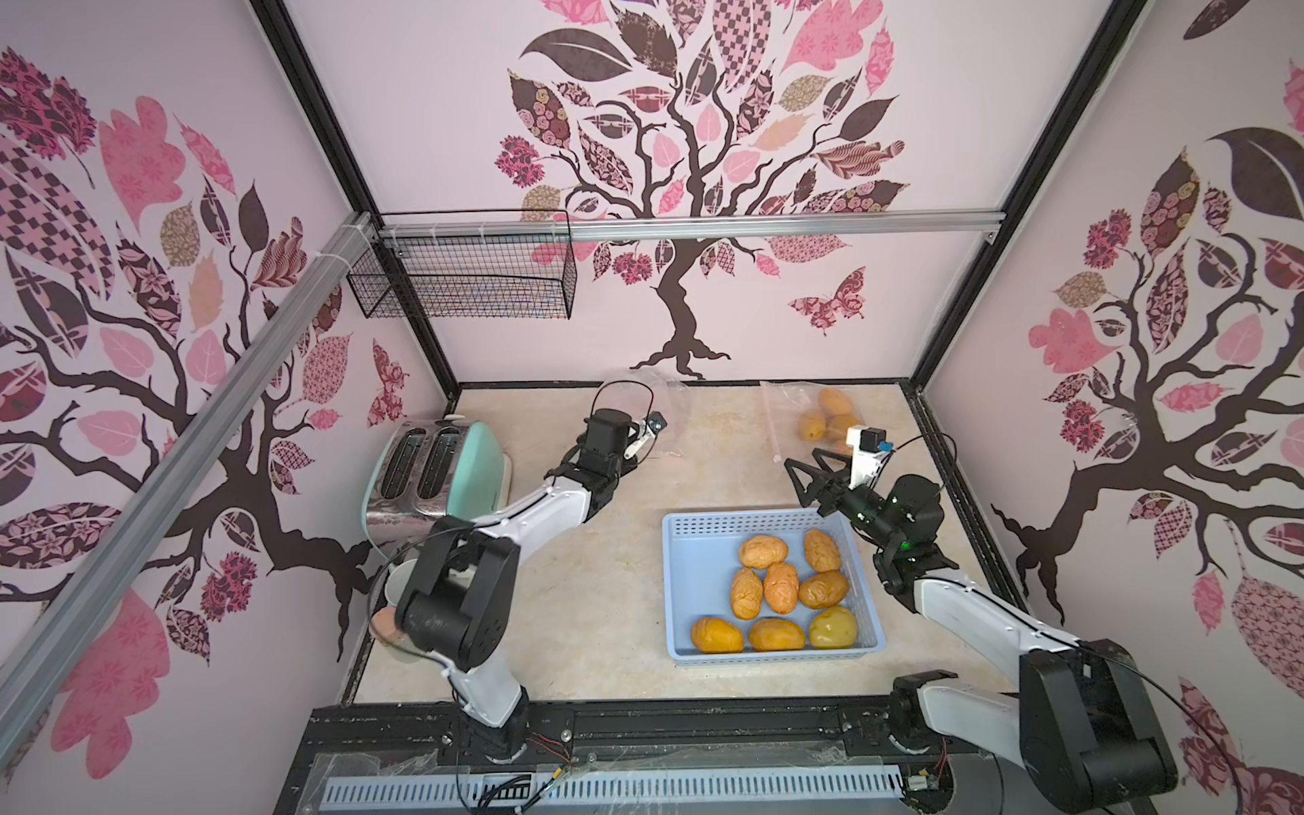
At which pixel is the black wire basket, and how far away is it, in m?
(519, 276), 0.803 m
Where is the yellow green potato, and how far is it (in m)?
(835, 624), 0.822 m
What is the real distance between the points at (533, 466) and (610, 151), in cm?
63.6
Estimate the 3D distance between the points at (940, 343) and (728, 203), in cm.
61.1
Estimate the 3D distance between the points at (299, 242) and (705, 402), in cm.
82.6
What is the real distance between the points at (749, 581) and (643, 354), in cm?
61.7
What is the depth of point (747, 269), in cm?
105.1
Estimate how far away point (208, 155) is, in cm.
60.9
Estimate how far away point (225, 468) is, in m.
0.632
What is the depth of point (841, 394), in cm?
114.1
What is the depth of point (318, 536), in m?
0.805
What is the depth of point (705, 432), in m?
1.142
